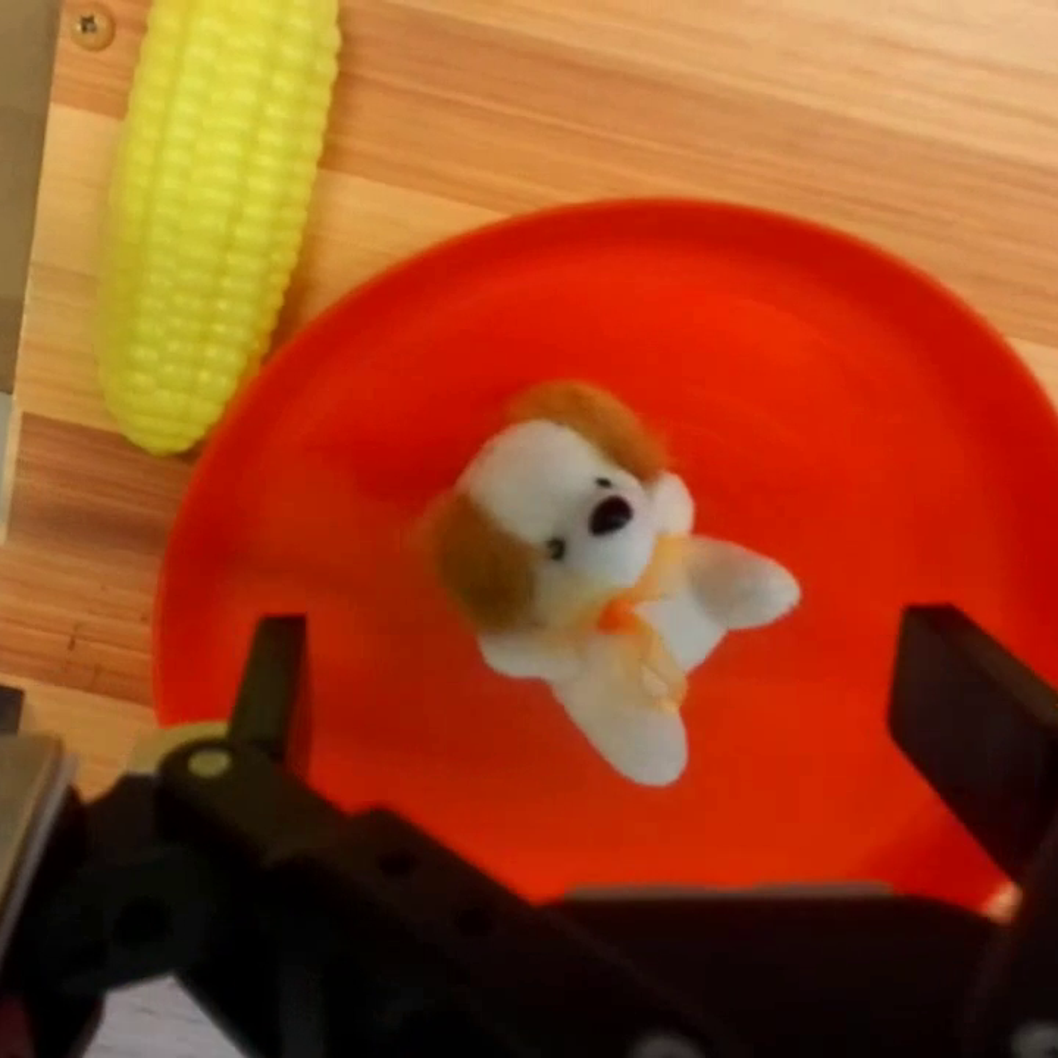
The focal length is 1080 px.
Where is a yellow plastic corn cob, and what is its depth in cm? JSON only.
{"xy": [237, 71], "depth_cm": 17.2}
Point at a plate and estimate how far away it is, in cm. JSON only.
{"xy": [851, 413], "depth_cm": 21.1}
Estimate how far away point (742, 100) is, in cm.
20.4
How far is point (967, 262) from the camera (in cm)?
21.3
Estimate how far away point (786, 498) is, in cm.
21.9
